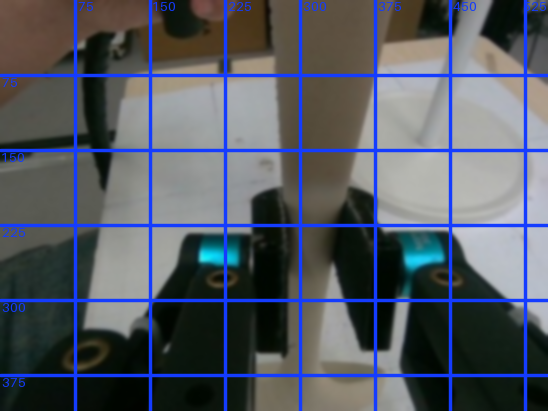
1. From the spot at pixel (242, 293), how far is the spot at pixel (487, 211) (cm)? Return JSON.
{"answer_cm": 34.2}
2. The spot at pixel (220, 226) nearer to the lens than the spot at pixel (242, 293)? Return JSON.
{"answer": false}
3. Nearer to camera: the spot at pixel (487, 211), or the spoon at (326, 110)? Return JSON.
{"answer": "spoon at (326, 110)"}
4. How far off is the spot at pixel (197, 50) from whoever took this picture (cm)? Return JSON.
{"answer_cm": 190.6}
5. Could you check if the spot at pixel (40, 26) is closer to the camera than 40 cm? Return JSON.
{"answer": true}
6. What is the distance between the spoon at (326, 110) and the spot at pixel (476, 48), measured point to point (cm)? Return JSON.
{"answer_cm": 67.7}
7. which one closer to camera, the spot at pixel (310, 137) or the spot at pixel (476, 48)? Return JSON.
{"answer": "spot at pixel (310, 137)"}
